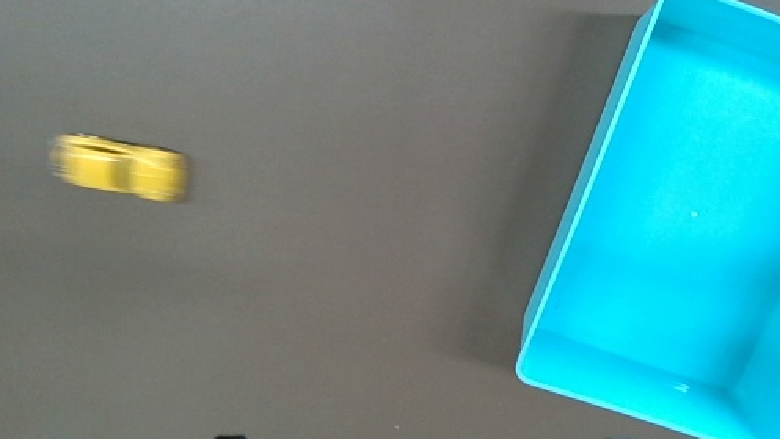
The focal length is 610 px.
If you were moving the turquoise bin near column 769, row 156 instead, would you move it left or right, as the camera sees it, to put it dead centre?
left
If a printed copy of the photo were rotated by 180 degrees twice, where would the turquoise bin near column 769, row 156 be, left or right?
right
